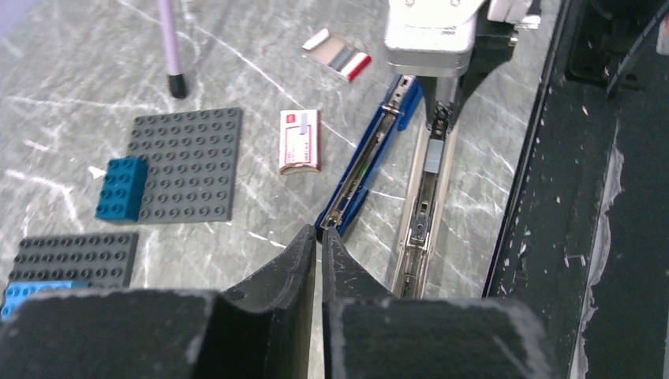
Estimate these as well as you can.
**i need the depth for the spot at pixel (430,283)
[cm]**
approximately 29.0 cm

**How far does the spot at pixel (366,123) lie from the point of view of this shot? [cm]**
approximately 35.5 cm

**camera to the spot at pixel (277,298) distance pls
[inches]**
approximately 2.9 in

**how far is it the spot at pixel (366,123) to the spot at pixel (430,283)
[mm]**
approximately 169 mm

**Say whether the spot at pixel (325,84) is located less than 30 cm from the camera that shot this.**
no

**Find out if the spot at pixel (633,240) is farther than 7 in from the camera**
yes

